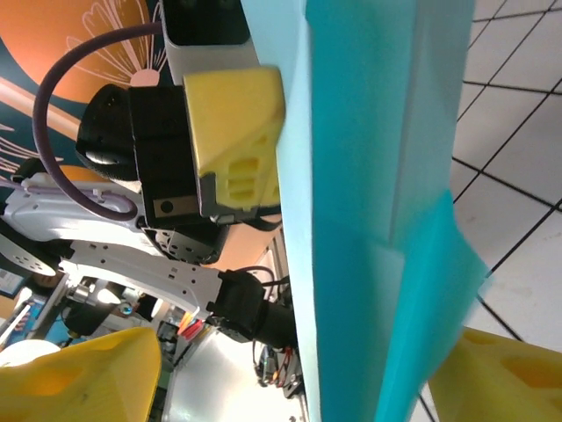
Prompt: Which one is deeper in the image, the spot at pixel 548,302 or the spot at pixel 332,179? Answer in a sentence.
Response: I'd go with the spot at pixel 548,302.

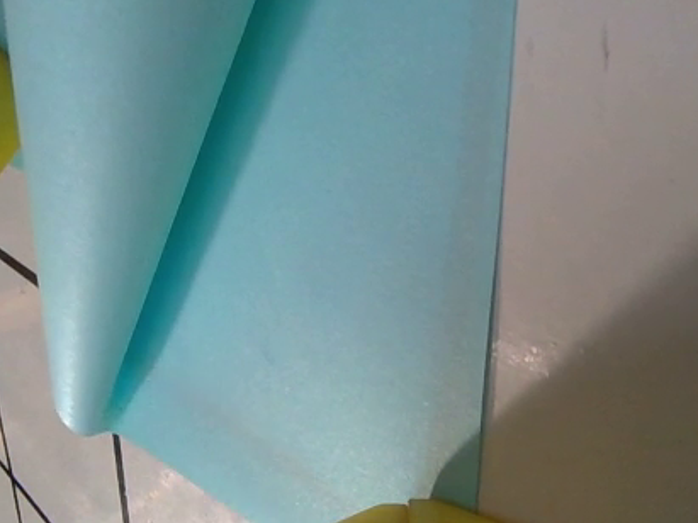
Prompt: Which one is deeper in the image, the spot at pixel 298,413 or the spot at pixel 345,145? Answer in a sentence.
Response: I'd go with the spot at pixel 298,413.

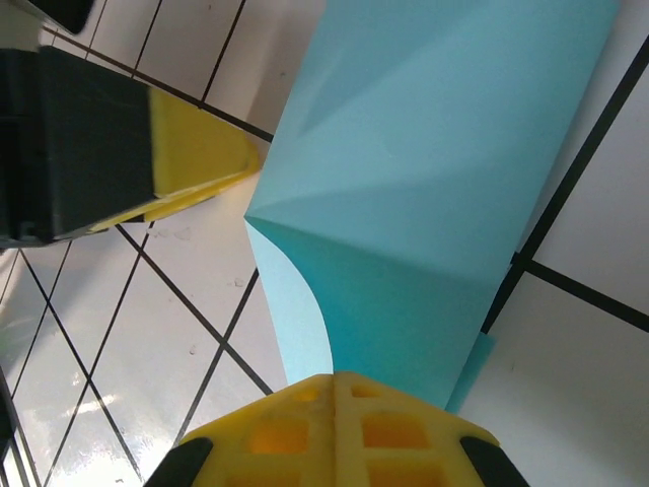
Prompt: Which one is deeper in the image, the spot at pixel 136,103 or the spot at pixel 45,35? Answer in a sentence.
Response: I'd go with the spot at pixel 45,35.

